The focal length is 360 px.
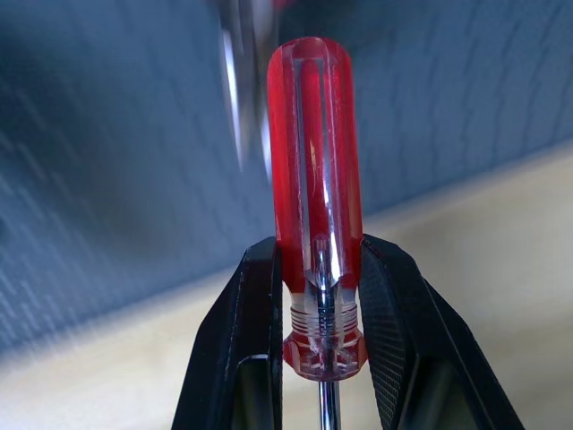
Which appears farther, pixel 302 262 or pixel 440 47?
pixel 440 47

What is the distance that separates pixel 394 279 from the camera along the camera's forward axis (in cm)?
7.2

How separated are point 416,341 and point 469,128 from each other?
22.0 centimetres

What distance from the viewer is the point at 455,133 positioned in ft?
0.78

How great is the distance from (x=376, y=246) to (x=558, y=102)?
24.2cm

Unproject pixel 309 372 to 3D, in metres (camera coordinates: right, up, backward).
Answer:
(0.006, -0.042, -0.095)

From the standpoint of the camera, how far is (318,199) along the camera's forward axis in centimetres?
8.9

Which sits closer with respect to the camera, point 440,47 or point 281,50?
point 281,50

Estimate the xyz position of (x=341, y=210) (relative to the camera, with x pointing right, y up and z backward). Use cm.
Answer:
(1.4, 0.2, -9.0)

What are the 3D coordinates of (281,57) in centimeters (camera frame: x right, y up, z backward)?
(-0.1, 4.2, -9.2)

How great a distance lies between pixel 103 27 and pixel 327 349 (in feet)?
0.62

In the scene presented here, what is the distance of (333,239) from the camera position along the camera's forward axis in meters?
0.09

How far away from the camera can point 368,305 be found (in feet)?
0.29

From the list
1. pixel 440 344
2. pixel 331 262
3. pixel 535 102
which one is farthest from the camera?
pixel 535 102

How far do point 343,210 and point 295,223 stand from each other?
0.042 ft

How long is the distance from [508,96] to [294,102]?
0.21 m

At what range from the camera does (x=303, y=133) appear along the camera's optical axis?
9.0 centimetres

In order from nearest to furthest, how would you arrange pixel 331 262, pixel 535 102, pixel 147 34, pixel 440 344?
pixel 440 344 < pixel 331 262 < pixel 147 34 < pixel 535 102

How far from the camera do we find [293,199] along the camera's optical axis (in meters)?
0.09

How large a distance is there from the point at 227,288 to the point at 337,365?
41mm

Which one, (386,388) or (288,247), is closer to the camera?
(386,388)

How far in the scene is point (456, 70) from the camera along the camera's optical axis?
0.695 feet

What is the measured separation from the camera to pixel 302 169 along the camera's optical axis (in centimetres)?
9.0
